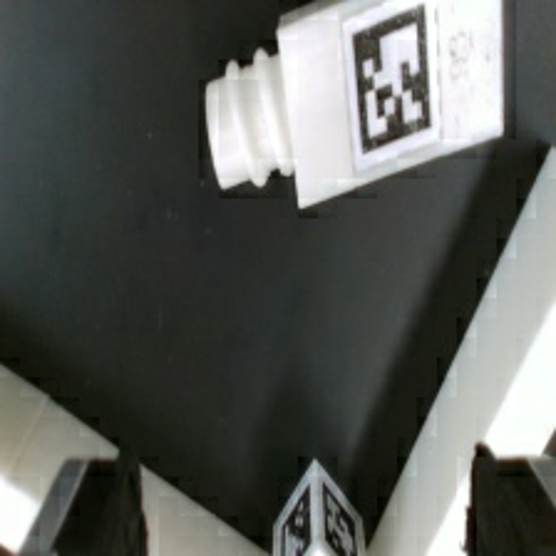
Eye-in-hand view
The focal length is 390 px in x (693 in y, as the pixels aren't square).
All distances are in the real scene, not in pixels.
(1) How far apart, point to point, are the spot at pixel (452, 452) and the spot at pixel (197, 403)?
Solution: 4.2 inches
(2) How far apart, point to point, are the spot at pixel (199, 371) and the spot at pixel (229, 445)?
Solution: 1.0 inches
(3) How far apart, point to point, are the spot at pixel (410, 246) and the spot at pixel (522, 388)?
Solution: 1.8 inches
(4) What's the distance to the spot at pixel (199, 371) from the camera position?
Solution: 6.8 inches
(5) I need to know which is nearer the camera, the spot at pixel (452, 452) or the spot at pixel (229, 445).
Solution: The spot at pixel (452, 452)
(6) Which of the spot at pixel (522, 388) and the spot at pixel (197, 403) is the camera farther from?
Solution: The spot at pixel (197, 403)
